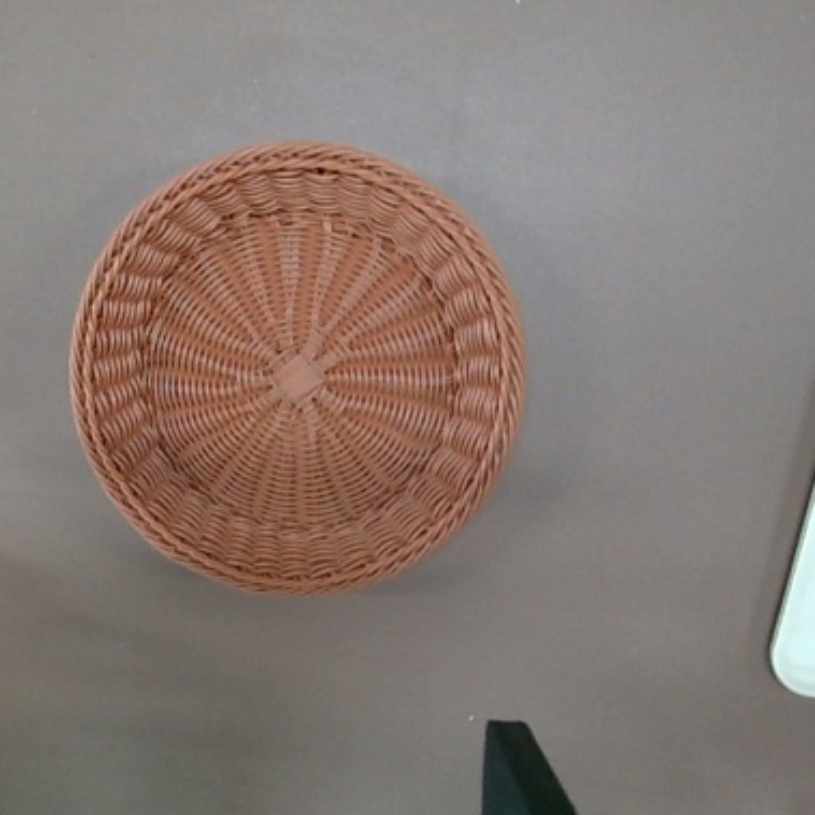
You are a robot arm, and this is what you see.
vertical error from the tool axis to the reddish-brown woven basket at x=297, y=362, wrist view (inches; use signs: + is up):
+2.1
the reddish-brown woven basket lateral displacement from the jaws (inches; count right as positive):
+0.3
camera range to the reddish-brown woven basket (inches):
22.8
